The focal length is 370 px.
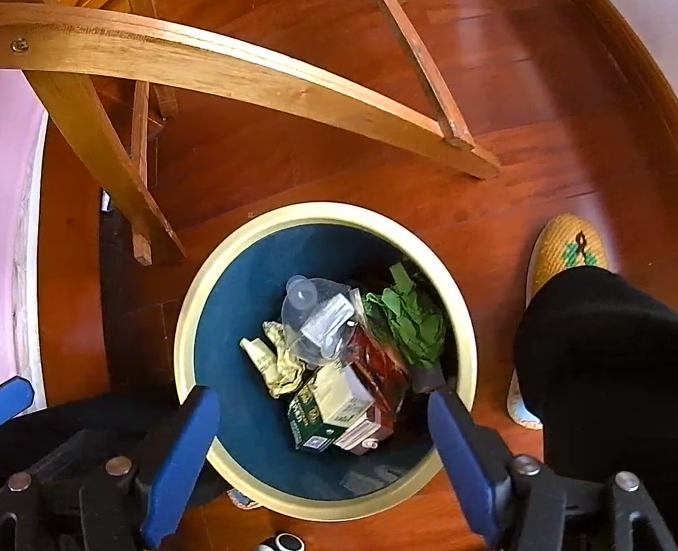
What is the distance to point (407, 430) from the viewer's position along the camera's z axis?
0.316m

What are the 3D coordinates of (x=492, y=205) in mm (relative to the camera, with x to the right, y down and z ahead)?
(209, -95, 464)

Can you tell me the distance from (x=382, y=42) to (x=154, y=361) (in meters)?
0.689

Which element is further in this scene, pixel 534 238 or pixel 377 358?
pixel 534 238

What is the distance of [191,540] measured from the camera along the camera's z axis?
514 mm

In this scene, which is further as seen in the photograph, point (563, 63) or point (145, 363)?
point (145, 363)

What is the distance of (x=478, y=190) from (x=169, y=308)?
20.70 inches

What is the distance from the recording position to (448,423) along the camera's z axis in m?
0.091

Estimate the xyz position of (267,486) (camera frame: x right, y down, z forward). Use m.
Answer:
(-0.059, 0.177, 0.267)

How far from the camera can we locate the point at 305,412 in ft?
1.104

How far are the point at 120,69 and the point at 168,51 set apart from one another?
1.24 inches

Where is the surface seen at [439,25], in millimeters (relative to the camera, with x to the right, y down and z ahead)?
(180, -441, 521)

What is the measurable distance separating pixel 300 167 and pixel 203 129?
0.233 meters

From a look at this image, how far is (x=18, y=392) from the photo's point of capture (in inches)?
10.66

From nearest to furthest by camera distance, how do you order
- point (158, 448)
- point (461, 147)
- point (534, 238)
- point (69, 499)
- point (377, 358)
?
point (69, 499) < point (158, 448) < point (377, 358) < point (461, 147) < point (534, 238)

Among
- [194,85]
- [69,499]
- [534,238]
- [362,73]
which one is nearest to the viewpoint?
[69,499]

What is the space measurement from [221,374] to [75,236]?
1.108 ft

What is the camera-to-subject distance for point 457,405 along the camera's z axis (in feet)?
0.306

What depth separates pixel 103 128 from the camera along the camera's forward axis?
227 mm

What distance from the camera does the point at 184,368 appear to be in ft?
0.881

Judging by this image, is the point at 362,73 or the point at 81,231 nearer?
the point at 81,231

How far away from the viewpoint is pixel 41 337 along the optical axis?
1.098ft

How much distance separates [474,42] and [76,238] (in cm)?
70.4
